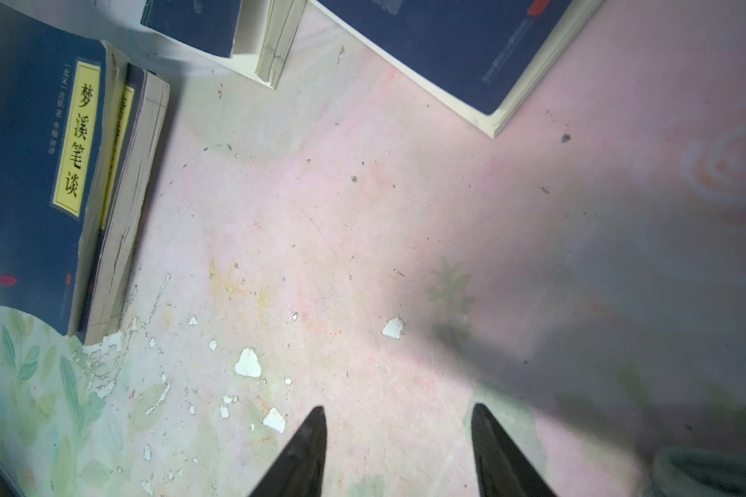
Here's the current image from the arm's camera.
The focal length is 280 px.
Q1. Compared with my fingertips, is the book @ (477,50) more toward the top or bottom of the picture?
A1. top

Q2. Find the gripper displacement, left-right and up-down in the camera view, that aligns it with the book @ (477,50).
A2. right by 0.035 m; up by 0.105 m

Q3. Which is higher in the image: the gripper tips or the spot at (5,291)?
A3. the spot at (5,291)

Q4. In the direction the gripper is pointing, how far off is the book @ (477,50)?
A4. about 0.070 m

